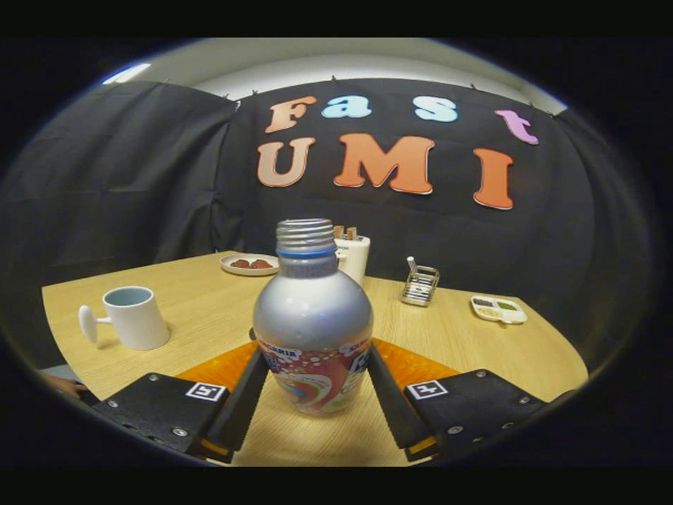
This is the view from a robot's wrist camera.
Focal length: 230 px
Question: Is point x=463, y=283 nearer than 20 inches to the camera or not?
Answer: nope

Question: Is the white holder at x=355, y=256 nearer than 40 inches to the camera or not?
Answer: yep

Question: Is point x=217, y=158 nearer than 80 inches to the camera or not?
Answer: yep

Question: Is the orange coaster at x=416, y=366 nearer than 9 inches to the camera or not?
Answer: yep

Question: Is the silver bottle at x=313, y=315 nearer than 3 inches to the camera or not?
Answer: nope

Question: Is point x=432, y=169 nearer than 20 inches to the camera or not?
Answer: nope

